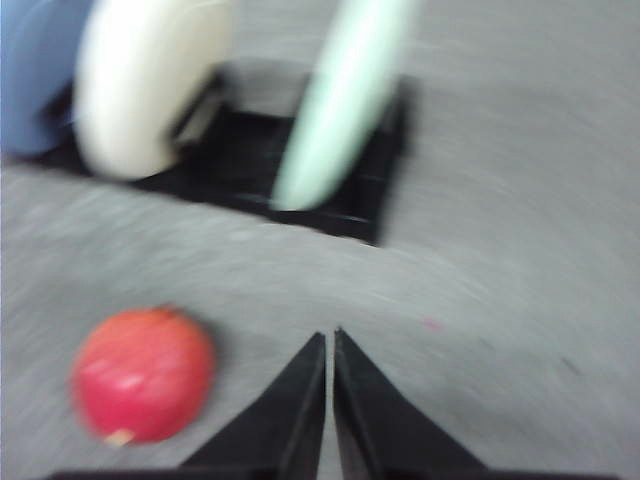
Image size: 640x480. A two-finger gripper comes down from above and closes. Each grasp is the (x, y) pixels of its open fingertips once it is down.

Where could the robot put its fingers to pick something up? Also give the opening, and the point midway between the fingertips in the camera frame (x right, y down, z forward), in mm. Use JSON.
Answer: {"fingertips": [[88, 443], [201, 319]], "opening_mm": 90, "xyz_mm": [-108, 83, 273]}

